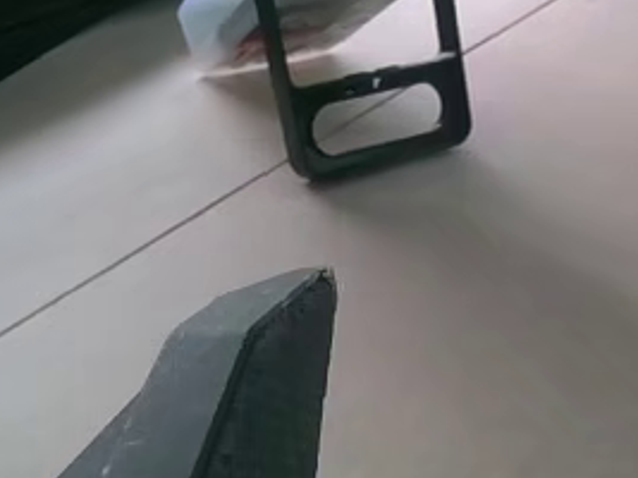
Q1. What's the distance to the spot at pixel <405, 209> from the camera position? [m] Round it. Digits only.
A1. 0.35

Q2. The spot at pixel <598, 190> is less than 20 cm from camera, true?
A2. No.

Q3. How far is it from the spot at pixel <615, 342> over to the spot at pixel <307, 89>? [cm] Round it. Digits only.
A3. 15

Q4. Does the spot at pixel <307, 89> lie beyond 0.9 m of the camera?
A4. No.

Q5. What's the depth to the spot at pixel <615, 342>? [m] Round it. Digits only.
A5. 0.28

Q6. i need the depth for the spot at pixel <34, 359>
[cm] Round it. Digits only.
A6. 28

